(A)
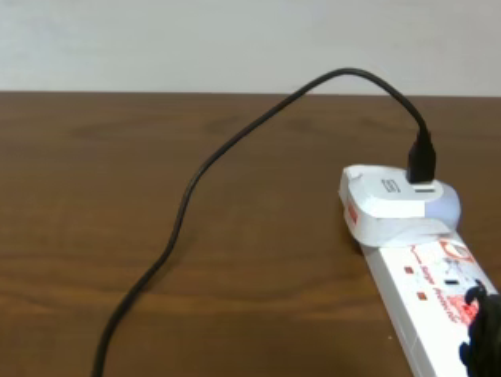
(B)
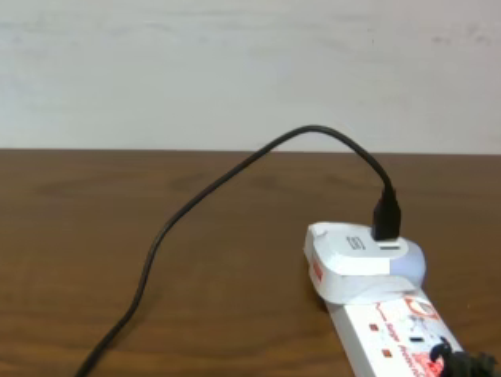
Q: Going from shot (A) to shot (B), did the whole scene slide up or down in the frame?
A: Down
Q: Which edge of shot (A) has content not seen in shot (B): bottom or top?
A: Bottom
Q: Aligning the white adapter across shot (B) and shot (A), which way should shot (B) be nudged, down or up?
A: Up
